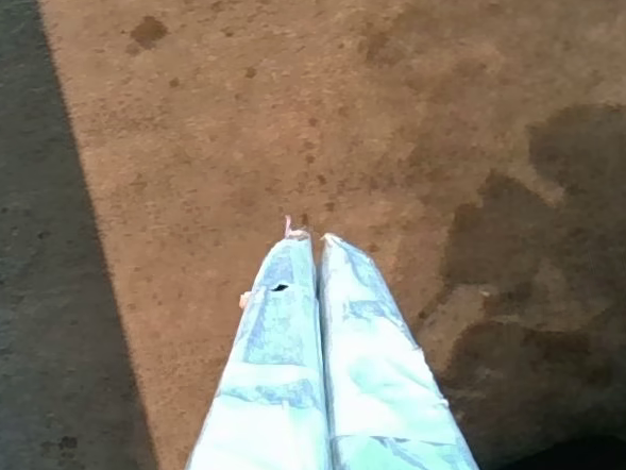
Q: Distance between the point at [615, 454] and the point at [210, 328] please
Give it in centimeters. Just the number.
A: 30.7
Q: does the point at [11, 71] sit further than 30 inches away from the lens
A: no
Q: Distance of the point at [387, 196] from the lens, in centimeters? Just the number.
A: 51.8
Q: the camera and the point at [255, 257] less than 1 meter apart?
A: yes
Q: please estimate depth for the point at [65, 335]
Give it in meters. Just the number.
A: 0.525
